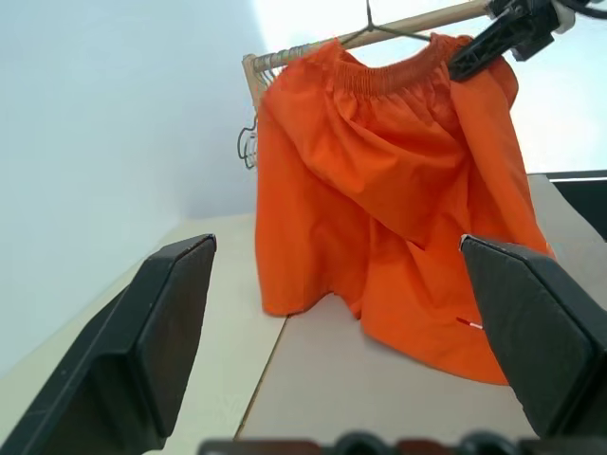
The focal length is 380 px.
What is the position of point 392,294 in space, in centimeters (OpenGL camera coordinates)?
(9.8, -7.4, -41.4)

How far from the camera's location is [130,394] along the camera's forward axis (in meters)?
0.063

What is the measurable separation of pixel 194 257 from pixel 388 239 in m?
0.372

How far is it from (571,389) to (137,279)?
0.269 ft

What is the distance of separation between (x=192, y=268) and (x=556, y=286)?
0.246ft

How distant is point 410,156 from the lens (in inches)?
14.66

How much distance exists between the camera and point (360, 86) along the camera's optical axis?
0.390 m

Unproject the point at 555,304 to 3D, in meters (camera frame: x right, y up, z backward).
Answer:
(0.046, -0.014, -0.068)

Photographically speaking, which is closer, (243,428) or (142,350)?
(142,350)

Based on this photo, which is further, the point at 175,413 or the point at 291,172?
the point at 291,172

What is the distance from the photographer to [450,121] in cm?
38.4

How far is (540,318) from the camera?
7.2 centimetres

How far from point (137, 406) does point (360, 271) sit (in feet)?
1.407

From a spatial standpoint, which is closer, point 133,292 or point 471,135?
point 133,292

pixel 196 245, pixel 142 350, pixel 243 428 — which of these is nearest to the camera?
pixel 142 350

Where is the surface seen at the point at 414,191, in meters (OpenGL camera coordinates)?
(0.115, 0.038, -0.385)

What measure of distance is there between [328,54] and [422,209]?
194 mm

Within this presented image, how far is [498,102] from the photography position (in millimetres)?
365

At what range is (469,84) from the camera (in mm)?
368

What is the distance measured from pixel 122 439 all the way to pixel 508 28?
0.422 metres

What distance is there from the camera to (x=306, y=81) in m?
0.411

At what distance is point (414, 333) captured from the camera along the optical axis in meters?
0.378

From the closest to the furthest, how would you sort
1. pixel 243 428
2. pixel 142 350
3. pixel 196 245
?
pixel 142 350 < pixel 196 245 < pixel 243 428
